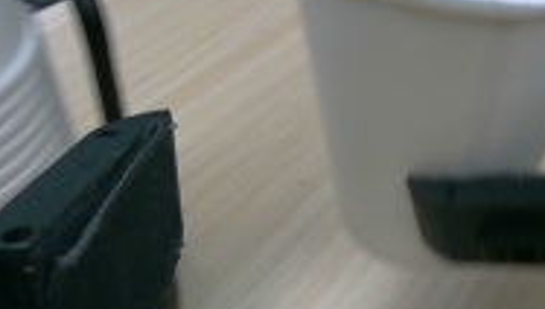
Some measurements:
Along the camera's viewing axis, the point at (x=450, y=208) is 5.3 inches out.
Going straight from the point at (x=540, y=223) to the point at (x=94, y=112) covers 9.5 inches.
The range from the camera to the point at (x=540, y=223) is 5.1 inches.
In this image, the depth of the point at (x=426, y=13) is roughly 4.6 inches.
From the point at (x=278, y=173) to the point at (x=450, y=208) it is 6.0 inches.
